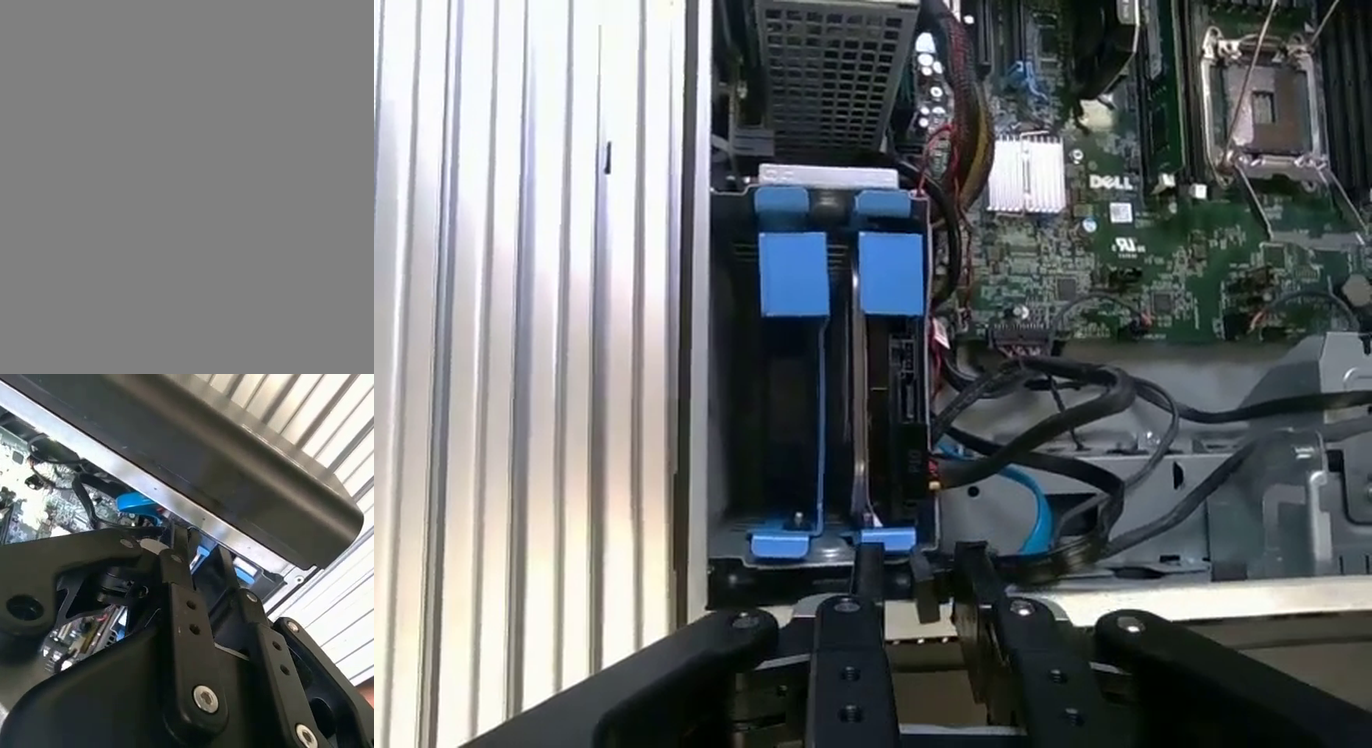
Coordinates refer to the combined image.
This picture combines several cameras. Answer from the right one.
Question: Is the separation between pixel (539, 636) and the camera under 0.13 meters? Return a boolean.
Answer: false

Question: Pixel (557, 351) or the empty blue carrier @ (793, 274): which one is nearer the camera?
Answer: The empty blue carrier @ (793, 274) is closer to the camera.

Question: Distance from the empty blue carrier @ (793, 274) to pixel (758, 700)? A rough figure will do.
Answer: Best guess: 0.12 meters.

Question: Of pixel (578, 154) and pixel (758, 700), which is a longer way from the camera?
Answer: Pixel (578, 154) is more distant.

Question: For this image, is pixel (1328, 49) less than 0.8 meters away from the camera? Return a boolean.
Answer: true

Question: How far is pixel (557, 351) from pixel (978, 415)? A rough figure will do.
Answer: About 0.23 meters apart.

